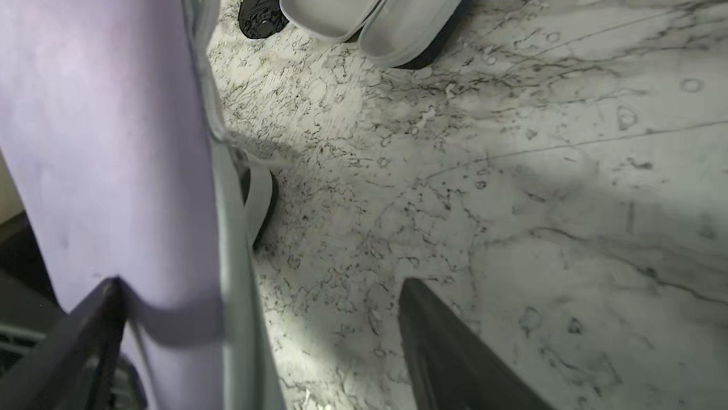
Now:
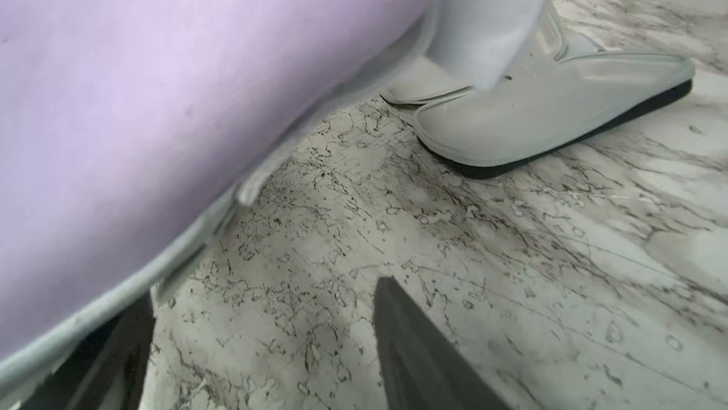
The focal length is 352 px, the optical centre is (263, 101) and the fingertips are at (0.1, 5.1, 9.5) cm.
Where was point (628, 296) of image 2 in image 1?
[626, 68]
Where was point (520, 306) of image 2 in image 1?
[527, 153]
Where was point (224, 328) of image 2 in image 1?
[304, 338]
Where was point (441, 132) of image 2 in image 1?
[394, 35]
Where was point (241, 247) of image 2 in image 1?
[289, 259]
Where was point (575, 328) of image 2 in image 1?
[585, 140]
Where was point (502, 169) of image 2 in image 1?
[453, 29]
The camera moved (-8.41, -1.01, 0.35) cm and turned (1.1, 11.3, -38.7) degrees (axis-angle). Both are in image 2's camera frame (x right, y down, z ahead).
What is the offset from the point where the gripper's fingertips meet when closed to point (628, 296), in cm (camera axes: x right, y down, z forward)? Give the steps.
Match in image 1: (626, 68)
Lens distortion: small
Without the rotation = (626, 68) rotated by (-1.1, -11.3, 38.7) degrees = (461, 258)
Disparity in x = 461 - 628 = -167 px
Pixels from centre = 461 - 263 = 198 px
Depth = (focal length * move right - pixels from centre * move ahead) / disparity = (352 * (-8.41) - 198 * 0.35) / (-167) = (-2960.32 - 69.3) / (-167) = -3029.62 / (-167) = 18.1 cm
Right of the camera ≈ 18.8 cm
Down from the camera ≈ 9.4 cm
From the fingertips = (right, down, depth) - fingertips = (18.8, 9.4, 18.1) - (0.1, 5.1, 9.5) = (18.7, 4.3, 8.6) cm
Between the fingers? no
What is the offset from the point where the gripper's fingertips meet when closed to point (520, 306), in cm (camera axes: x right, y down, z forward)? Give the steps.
Match in image 1: (527, 153)
Lens distortion: small
Without the rotation = (527, 153) rotated by (-1.1, -11.3, 38.7) degrees = (357, 273)
Disparity in x = 357 - 520 = -163 px
Pixels from centre = 357 - 263 = 94 px
Depth = (focal length * move right - pixels from centre * move ahead) / disparity = (352 * (-8.41) - 94 * 0.35) / (-163) = (-2960.32 - 32.9) / (-163) = -2993.22 / (-163) = 18.4 cm
Right of the camera ≈ 13.5 cm
Down from the camera ≈ 10.1 cm
From the fingertips = (right, down, depth) - fingertips = (13.5, 10.1, 18.4) - (0.1, 5.1, 9.5) = (13.4, 5.0, 8.9) cm
Between the fingers? no
